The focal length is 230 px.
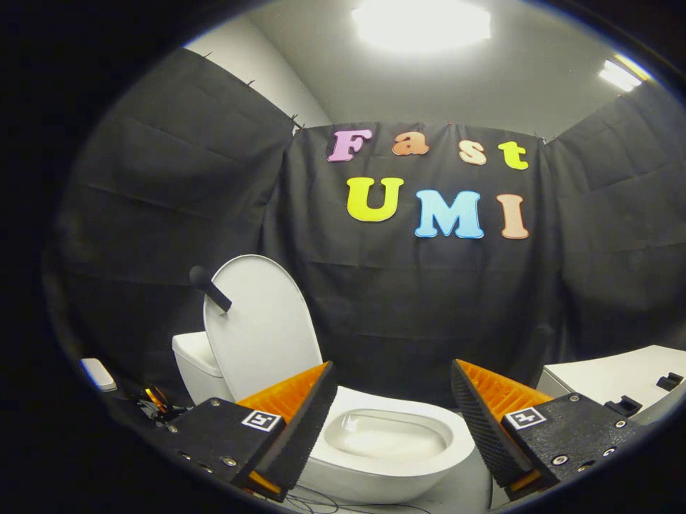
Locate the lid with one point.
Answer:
[260, 328]

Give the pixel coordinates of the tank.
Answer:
(196, 364)

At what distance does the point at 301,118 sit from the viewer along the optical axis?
1.708m

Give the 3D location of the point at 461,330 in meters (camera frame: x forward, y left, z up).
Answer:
(0.994, -0.569, -0.419)

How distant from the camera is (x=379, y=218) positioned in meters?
1.162

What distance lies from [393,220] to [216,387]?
3.557ft

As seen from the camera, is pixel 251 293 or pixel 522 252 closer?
pixel 251 293

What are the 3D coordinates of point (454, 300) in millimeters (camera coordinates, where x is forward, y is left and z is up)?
(1018, -533, -245)

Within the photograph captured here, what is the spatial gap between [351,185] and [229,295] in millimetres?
984

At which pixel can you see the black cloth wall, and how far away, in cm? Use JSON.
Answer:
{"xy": [392, 307], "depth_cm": 109.7}

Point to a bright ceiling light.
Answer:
(421,23)

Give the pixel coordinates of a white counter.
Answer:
(624,375)

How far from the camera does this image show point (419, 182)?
3.713 ft

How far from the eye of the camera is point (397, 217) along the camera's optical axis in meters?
1.141

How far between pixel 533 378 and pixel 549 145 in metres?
1.679

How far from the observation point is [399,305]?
1.090 m

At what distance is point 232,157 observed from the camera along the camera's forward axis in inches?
42.59

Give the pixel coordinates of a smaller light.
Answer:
(619, 75)

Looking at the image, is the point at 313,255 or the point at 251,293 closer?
the point at 251,293

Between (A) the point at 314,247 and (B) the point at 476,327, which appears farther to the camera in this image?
(A) the point at 314,247

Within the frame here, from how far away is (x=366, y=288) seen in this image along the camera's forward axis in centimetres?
114.1

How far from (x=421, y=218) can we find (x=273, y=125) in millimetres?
1213

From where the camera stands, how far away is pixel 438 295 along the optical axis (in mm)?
1043
